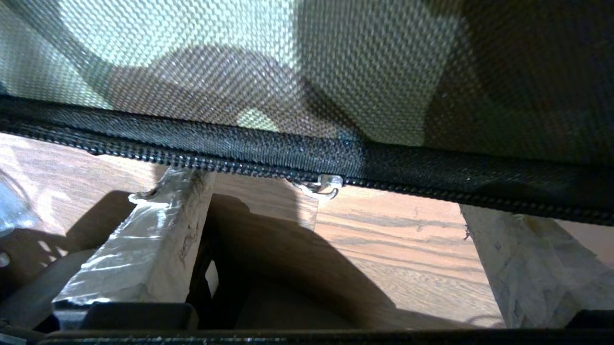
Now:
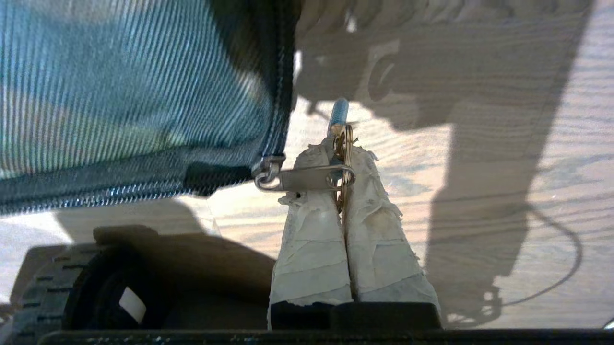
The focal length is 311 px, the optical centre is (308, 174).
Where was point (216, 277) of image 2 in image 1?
[284, 267]
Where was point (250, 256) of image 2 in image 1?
[331, 257]
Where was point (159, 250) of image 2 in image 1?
[242, 228]
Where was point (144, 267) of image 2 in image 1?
[220, 240]
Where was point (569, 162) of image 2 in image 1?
out of view
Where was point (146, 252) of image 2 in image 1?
[227, 226]
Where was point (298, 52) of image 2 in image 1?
hidden
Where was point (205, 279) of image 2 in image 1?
[272, 267]
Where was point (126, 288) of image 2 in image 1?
[211, 262]
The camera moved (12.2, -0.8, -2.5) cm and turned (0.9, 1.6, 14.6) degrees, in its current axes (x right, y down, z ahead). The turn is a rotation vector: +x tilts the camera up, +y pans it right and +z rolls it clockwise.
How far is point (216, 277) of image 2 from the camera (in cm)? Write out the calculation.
In image 1: (284, 267)
Lens distortion: small
Without the rotation = (284, 267) rotated by (-0.9, -1.6, -14.6) degrees = (300, 277)
Parallax in x = 300 − 216 = 84 px
Pixels from centre = 300 − 308 = -8 px
Depth = (focal length × move right − pixels from centre × move ahead) / parallax = (311 × 12.2 − (-8) × (-2.5)) / 84 = (3794.2 − 20) / 84 = 3774.2 / 84 = 44.9 cm
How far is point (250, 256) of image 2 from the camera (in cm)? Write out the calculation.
In image 1: (331, 257)
Lens distortion: small
Without the rotation = (331, 257) rotated by (-0.9, -1.6, -14.6) degrees = (343, 255)
Parallax in x = 343 − 250 = 93 px
Pixels from centre = 343 − 308 = 35 px
Depth = (focal length × move right − pixels from centre × move ahead) / parallax = (311 × 12.2 − 35 × (-2.5)) / 93 = (3794.2 − (-87.5)) / 93 = 3881.7 / 93 = 41.7 cm
